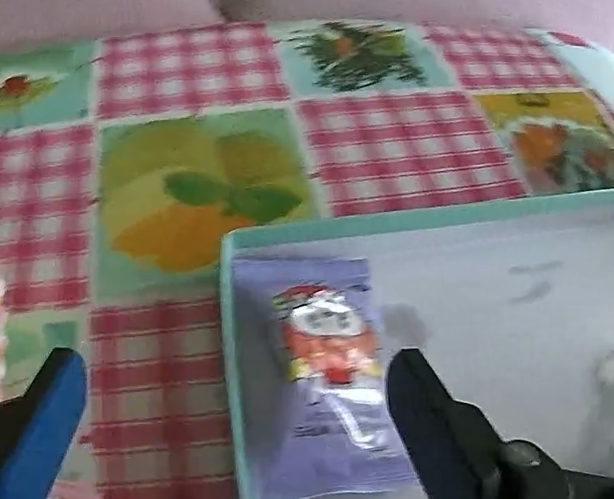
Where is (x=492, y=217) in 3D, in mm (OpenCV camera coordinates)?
(91, -15, 228)

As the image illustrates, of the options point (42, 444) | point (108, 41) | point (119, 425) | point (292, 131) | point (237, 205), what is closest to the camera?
point (42, 444)

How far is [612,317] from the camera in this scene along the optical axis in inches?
8.83

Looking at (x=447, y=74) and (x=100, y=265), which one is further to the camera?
(x=447, y=74)

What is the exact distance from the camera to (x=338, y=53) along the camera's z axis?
0.324m

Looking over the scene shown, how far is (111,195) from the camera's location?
0.791 ft

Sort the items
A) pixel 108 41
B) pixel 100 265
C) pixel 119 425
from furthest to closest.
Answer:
1. pixel 108 41
2. pixel 100 265
3. pixel 119 425

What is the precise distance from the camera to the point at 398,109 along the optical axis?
0.299m

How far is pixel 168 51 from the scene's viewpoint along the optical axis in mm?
309

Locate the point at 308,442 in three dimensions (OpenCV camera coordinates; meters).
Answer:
(0.002, 0.068, 0.164)

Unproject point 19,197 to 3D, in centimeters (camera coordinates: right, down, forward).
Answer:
(-15.5, -2.7, 23.3)

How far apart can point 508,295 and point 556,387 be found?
2.02 inches

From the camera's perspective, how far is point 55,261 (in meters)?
0.216

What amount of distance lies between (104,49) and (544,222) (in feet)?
0.992

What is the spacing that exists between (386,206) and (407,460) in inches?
5.14

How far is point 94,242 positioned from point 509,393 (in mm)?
208

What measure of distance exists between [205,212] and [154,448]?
0.118 meters

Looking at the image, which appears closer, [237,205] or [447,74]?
[237,205]

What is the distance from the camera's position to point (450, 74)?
0.326 metres

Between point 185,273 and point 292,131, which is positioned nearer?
point 185,273

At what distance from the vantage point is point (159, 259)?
225 mm

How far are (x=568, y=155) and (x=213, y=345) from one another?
255 millimetres

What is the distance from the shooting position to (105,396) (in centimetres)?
18.6
